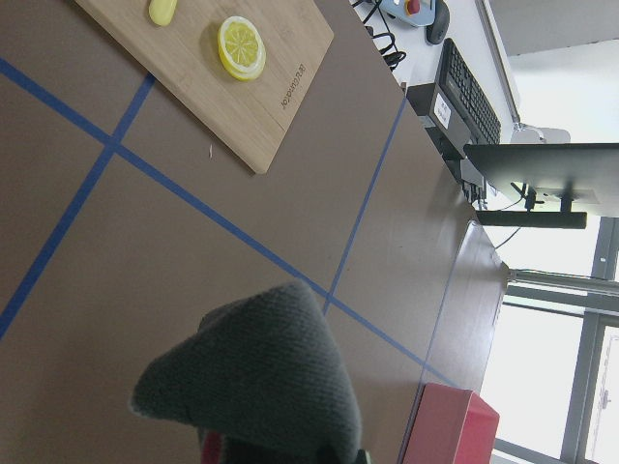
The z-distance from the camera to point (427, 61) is 1.078 meters.
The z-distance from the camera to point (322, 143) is 0.650 meters.
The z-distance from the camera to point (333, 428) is 0.128 meters.
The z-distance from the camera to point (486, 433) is 1.069 meters.
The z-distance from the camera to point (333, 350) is 0.144 meters.
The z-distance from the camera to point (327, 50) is 0.641 meters.
